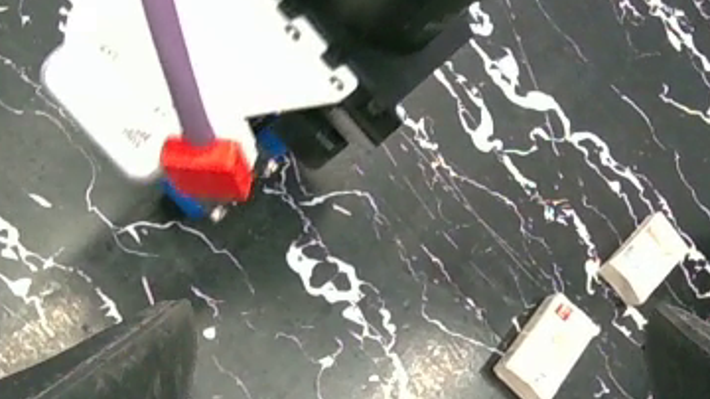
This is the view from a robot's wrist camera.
**The small pale staple block at (559, 330) within 7.2 inches of the fingers' ends?**
Nope.

